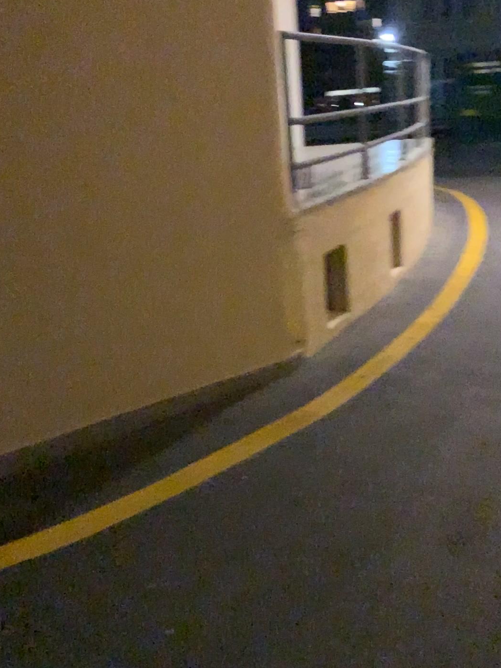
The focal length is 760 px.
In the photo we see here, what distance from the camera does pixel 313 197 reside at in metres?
4.93

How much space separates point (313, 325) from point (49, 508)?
227 cm

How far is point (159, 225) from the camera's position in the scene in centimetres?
369

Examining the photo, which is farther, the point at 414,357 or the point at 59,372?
the point at 414,357

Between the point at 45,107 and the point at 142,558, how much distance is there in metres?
1.87

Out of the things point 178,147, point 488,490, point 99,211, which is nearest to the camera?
point 488,490

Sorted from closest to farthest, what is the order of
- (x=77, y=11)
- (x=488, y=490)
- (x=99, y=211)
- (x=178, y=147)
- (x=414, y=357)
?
(x=488, y=490), (x=77, y=11), (x=99, y=211), (x=178, y=147), (x=414, y=357)

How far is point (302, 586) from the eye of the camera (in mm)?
2363

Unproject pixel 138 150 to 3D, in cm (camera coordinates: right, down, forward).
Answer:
(-52, -85, 353)

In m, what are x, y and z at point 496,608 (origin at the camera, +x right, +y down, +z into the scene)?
(0.71, 0.79, 2.18)

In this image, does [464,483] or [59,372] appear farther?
[59,372]

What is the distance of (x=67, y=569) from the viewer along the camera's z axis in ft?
8.37

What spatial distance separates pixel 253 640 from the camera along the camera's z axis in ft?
7.07

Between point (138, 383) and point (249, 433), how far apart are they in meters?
0.66

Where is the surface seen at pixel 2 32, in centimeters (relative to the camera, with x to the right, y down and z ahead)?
(-98, -119, 300)

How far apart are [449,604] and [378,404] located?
1.51 m

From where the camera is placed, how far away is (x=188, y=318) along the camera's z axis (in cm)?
391

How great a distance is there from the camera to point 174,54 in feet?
11.7

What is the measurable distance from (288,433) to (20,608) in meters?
1.44

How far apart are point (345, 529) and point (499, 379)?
5.02 ft

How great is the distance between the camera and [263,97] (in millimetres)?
3980

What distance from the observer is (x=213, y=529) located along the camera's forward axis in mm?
2724
